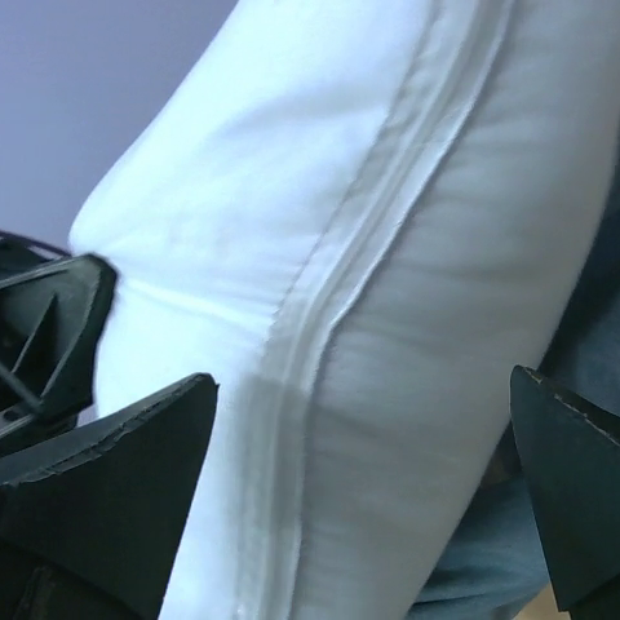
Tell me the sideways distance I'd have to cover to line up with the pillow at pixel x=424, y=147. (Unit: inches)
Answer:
0.7 in right
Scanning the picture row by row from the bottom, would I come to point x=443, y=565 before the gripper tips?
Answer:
yes
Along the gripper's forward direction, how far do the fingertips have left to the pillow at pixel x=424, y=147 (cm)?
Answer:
4.3 cm
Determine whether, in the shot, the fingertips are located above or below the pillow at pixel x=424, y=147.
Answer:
below
